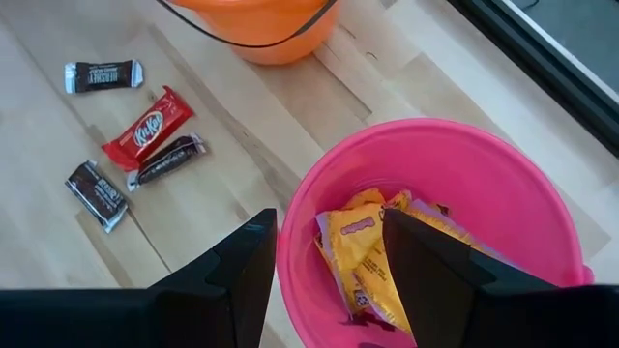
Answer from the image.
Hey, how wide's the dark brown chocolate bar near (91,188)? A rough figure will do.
About 3 cm
